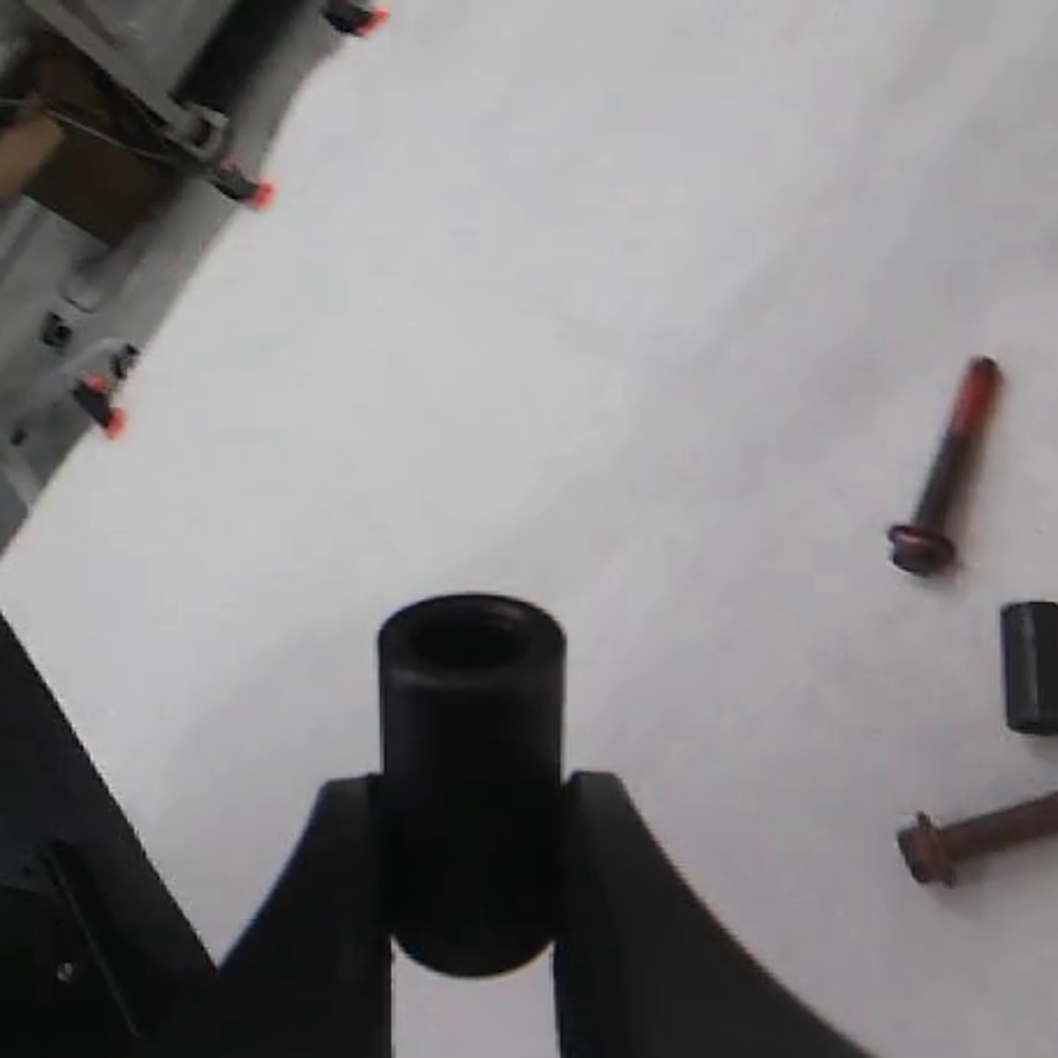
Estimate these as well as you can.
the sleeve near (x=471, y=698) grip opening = 1.7 cm
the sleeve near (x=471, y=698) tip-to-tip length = 3.6 cm
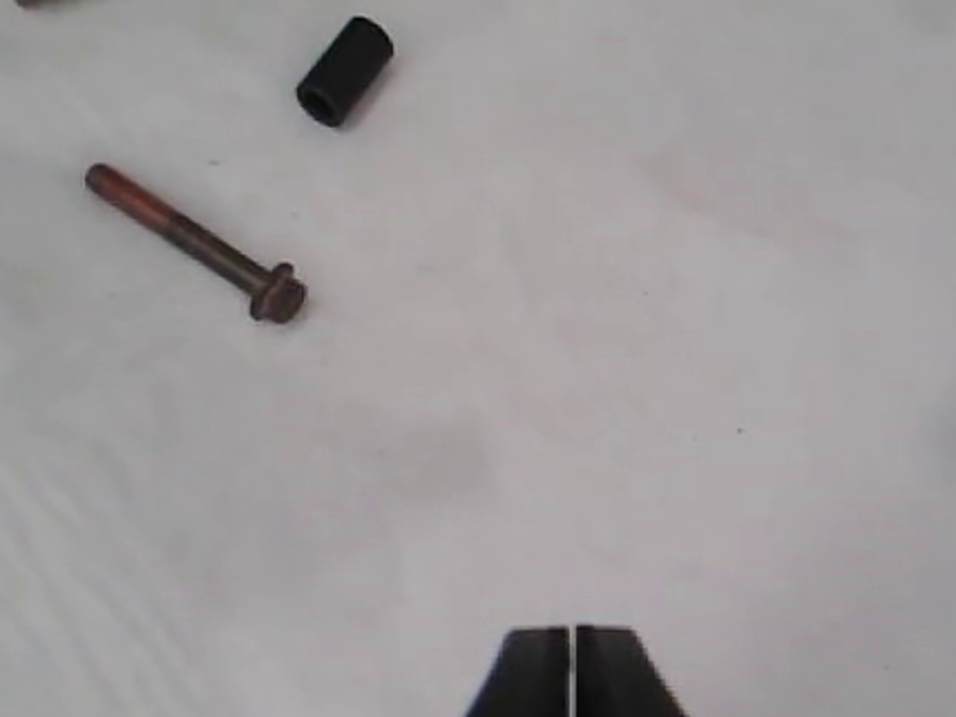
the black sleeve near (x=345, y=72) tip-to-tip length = 3.8 cm
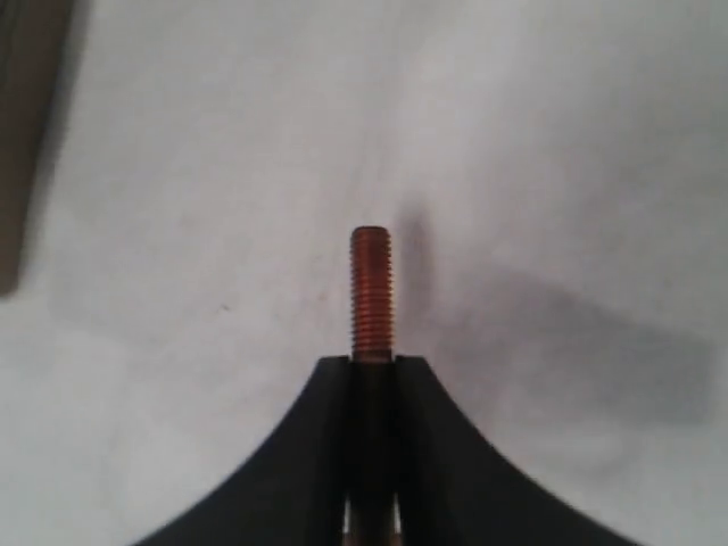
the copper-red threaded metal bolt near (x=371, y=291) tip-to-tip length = 2.9 cm
